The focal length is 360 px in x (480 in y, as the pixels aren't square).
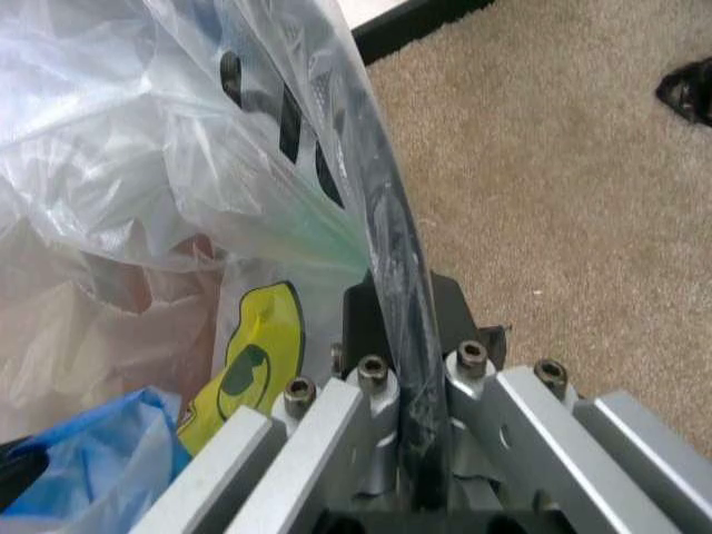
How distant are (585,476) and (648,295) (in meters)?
0.398

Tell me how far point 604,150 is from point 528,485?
0.437 meters

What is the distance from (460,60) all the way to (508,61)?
6.0cm

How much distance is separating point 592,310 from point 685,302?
82 millimetres

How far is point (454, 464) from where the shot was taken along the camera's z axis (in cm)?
9.3

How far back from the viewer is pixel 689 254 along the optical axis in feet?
1.175

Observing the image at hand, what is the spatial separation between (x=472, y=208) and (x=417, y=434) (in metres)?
0.368

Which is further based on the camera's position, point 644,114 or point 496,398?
point 644,114

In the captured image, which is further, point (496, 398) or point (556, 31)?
point (556, 31)

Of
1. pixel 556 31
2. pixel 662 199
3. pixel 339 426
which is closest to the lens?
pixel 339 426

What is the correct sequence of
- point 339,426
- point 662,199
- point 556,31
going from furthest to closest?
point 556,31
point 662,199
point 339,426

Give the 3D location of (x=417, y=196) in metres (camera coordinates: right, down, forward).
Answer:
(0.082, -0.071, 0.447)

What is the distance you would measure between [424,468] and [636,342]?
37.0cm

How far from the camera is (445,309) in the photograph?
10.9 cm

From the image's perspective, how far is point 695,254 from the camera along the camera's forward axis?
0.357 metres

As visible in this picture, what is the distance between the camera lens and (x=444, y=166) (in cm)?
44.6

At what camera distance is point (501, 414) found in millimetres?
79

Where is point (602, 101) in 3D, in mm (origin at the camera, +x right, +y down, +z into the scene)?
(294, -150, 416)

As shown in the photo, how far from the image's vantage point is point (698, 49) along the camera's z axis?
0.403m

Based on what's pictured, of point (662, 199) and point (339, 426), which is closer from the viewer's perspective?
point (339, 426)

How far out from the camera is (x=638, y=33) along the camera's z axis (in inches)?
16.68

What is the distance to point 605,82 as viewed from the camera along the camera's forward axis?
420 mm

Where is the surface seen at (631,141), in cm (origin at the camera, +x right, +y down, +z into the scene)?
(31.4, -11.0, 39.8)
